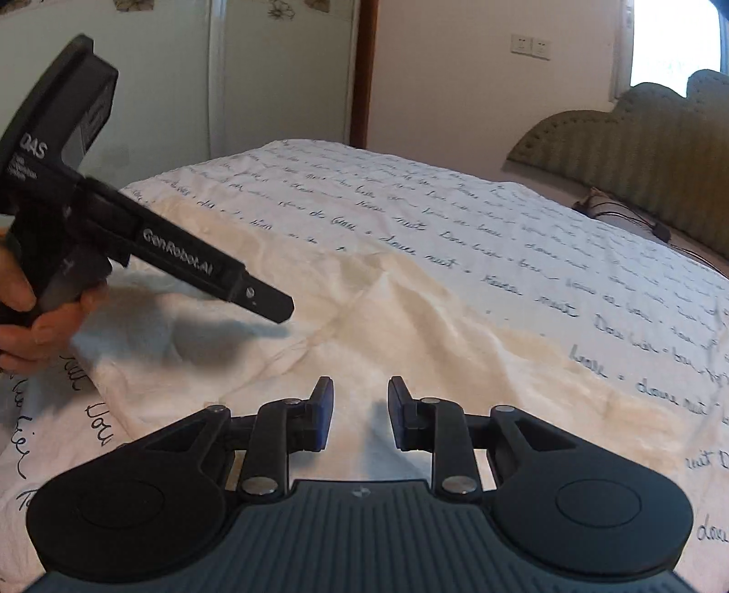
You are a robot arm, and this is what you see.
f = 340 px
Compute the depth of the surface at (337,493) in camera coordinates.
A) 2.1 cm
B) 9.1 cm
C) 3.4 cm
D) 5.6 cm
D
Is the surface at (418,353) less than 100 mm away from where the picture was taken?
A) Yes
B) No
B
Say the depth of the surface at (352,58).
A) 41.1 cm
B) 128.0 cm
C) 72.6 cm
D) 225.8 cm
B
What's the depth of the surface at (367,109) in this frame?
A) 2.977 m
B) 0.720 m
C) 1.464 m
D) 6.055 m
C
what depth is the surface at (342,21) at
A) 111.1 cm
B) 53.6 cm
A
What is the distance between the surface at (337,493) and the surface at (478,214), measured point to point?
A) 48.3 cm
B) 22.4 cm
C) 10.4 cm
A
